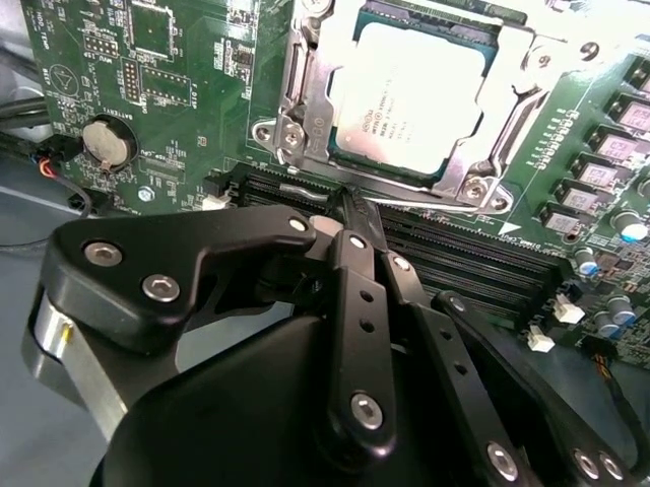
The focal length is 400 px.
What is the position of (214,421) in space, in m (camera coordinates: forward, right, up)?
(0.061, -0.017, -0.028)

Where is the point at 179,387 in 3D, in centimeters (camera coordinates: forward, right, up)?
(6.3, -2.3, -2.3)

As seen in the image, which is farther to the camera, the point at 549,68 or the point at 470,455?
the point at 549,68

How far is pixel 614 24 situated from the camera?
0.11 metres

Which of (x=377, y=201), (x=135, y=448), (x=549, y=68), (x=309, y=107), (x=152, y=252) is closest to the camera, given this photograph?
(x=135, y=448)

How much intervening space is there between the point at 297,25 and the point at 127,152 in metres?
0.09

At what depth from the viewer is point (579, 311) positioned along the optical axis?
15.7cm

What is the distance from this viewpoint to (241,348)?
75mm

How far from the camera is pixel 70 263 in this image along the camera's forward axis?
0.225ft

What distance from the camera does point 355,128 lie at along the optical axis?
0.14 metres

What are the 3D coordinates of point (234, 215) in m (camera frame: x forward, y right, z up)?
(0.103, -0.023, 0.006)

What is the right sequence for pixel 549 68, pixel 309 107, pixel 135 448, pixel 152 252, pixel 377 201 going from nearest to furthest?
pixel 135 448 → pixel 152 252 → pixel 549 68 → pixel 309 107 → pixel 377 201

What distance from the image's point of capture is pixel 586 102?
0.13 meters

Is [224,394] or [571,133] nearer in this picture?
[224,394]

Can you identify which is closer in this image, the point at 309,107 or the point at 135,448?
the point at 135,448

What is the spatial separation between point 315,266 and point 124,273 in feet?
0.17

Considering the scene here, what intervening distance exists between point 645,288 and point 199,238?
0.584 ft

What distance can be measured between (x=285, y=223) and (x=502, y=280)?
10.9 cm

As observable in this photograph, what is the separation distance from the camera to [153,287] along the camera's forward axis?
0.07 meters

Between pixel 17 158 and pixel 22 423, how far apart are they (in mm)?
151

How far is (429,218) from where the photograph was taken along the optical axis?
0.17 m

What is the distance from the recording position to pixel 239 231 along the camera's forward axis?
0.10 meters

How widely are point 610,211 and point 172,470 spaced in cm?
16.3
